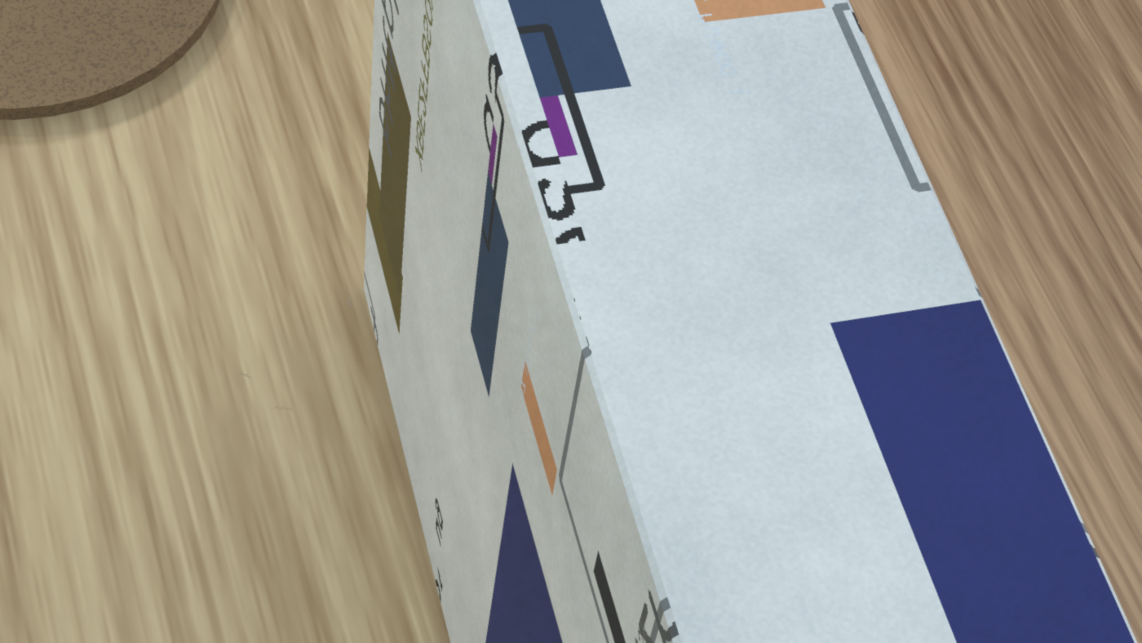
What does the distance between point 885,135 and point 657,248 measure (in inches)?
1.64

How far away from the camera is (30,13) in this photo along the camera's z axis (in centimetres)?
51.3

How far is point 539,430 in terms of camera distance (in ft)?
1.02

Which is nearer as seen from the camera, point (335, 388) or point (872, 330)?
point (872, 330)

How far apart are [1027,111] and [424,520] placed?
1.16 metres

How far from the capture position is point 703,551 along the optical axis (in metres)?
0.26

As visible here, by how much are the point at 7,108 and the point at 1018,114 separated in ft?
3.69

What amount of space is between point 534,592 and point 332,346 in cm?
14.8

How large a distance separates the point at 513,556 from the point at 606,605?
63 millimetres

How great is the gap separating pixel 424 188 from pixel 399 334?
2.47 inches

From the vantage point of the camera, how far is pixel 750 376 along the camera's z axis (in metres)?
0.28

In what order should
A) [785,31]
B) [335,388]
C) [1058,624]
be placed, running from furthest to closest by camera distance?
[335,388] > [785,31] > [1058,624]

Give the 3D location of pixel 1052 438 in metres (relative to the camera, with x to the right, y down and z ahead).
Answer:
(0.311, 0.076, 1.350)

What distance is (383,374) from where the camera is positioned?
1.529 feet

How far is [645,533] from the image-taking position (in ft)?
0.86

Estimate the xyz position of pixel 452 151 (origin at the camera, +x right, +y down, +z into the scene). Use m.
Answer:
(-0.020, -0.028, 0.348)

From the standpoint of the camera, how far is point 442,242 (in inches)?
14.54

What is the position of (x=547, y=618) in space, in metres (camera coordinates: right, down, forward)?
(-0.004, 0.046, 0.326)

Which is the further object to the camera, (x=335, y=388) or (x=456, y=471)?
(x=335, y=388)

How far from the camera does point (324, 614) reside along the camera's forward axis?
430mm

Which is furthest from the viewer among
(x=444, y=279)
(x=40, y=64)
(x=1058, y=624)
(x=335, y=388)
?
(x=40, y=64)

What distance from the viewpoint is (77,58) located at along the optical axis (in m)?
0.51
